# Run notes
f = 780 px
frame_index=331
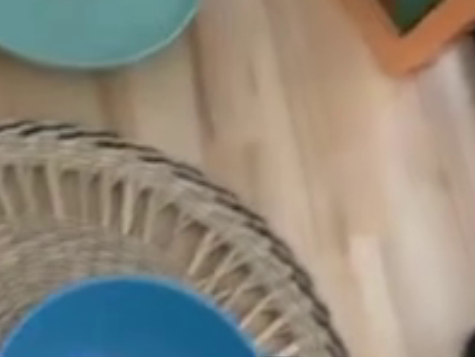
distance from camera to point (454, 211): 23.3 in
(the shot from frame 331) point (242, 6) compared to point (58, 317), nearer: point (58, 317)
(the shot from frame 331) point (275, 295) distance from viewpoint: 19.5 in
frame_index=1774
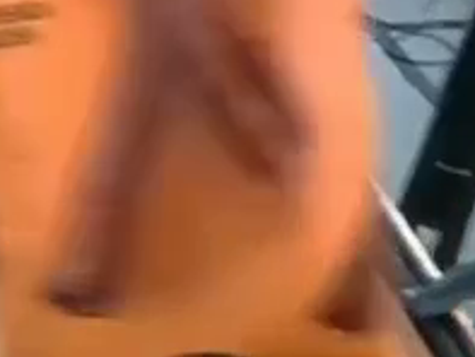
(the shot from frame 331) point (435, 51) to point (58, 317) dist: 13.7 in
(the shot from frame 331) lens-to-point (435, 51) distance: 23.2 in
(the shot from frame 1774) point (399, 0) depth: 129.8 in
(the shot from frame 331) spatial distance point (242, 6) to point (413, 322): 10.1 in
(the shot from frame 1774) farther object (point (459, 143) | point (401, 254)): point (459, 143)
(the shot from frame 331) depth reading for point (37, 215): 17.8 in
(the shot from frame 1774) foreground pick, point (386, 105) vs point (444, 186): point (444, 186)
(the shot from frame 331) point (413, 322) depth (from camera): 21.2 in
